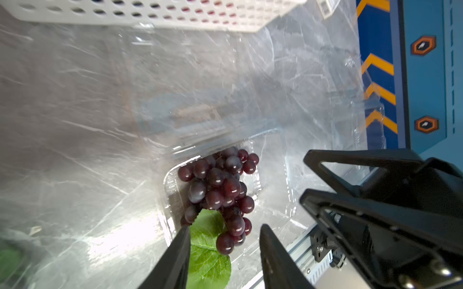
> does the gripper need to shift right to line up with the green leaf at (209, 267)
Nope.
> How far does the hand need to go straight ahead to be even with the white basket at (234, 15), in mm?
159 mm or so.
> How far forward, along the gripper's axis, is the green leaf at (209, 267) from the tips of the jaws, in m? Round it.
0.03 m forward.
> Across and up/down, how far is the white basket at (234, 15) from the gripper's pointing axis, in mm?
It's 9 mm right and 125 mm up in the gripper's frame.
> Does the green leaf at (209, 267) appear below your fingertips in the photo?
Yep.
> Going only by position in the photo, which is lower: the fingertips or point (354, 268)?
Point (354, 268) is lower in the photo.
